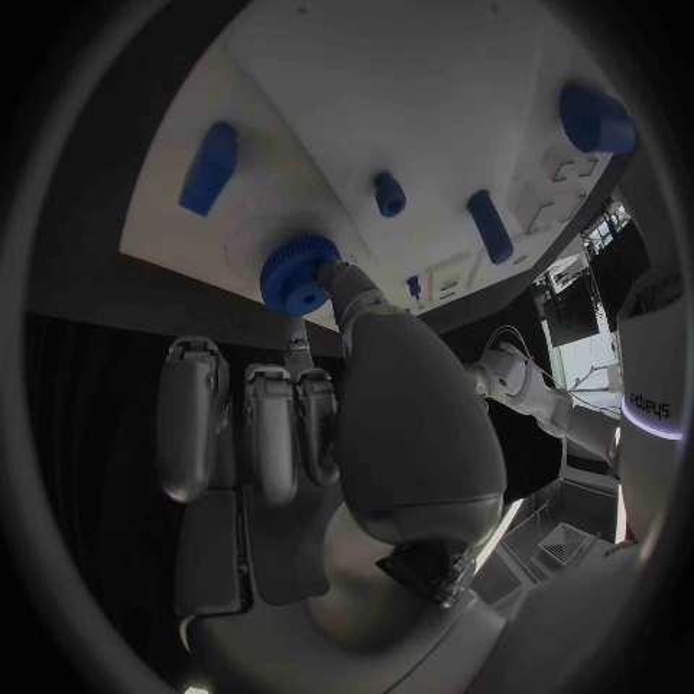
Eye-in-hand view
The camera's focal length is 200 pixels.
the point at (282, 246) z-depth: 12.2 cm
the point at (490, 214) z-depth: 8.8 cm
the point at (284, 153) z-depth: 7.0 cm
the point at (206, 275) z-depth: 12.1 cm
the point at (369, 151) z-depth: 6.6 cm
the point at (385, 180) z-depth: 7.6 cm
